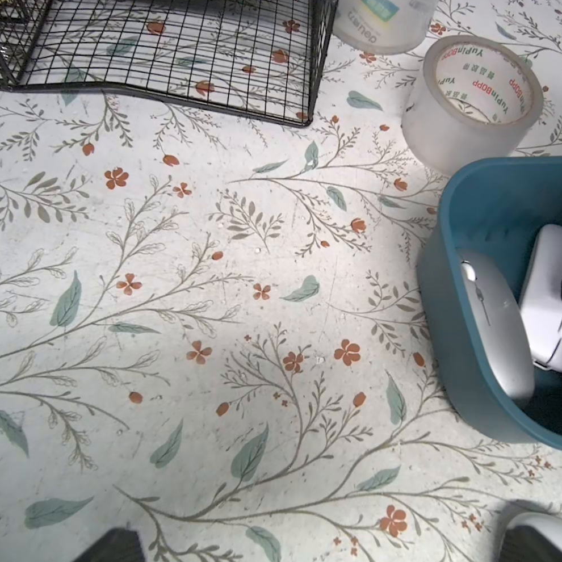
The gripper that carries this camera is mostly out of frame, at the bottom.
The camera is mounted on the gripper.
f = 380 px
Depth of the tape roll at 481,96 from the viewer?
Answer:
The camera is 33.0 centimetres from the tape roll at 481,96.
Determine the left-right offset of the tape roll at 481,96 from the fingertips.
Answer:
I'd say 14.4 centimetres to the right.
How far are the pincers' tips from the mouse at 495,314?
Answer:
Estimated at 17.4 centimetres.
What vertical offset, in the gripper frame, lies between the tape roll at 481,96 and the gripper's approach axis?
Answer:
Looks like 10.6 centimetres up.
